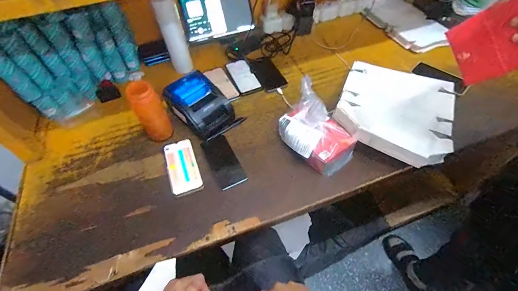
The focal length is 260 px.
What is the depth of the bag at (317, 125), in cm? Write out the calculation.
Opposite edges: (301, 86), (352, 156)
Physical size across the view ~ 21.2 cm
Apparent size = sqrt((352 - 301)**2 + (156 - 86)**2) = 87 px
Depth = focal length * physical size / apparent size = 260 * 21.2 / 87 = 63.4 cm
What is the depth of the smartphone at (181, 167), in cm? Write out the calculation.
Opposite edges: (174, 142), (189, 192)
Physical size across the view ~ 13.8 cm
Apparent size = sqrt((189 - 174)**2 + (192 - 142)**2) = 52 px
Depth = focal length * physical size / apparent size = 260 * 13.8 / 52 = 69.0 cm
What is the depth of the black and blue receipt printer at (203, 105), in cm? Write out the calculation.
Opposite edges: (175, 80), (224, 132)
Physical size across the view ~ 20.8 cm
Apparent size = sqrt((224 - 175)**2 + (132 - 80)**2) = 71 px
Depth = focal length * physical size / apparent size = 260 * 20.8 / 71 = 76.2 cm
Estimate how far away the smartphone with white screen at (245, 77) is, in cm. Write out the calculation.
Opposite edges: (233, 61), (252, 92)
Physical size across the view ~ 12.3 cm
Apparent size = sqrt((252 - 233)**2 + (92 - 61)**2) = 36 px
Depth = focal length * physical size / apparent size = 260 * 12.3 / 36 = 88.8 cm
